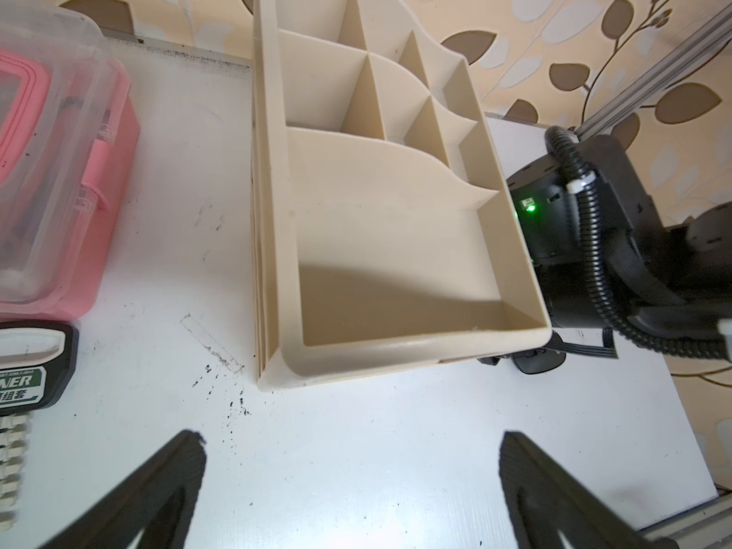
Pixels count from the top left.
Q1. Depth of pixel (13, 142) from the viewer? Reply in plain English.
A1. 22.2 cm or so.

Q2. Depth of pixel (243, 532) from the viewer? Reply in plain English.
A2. 29.6 cm or so.

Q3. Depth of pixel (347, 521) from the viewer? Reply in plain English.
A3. 33.0 cm or so.

